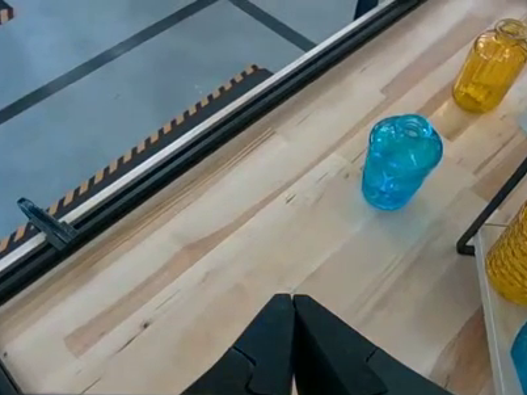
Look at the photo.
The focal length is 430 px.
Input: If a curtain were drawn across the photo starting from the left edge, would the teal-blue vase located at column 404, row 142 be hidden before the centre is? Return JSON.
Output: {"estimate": "no"}
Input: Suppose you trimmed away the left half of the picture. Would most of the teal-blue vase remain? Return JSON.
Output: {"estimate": "yes"}
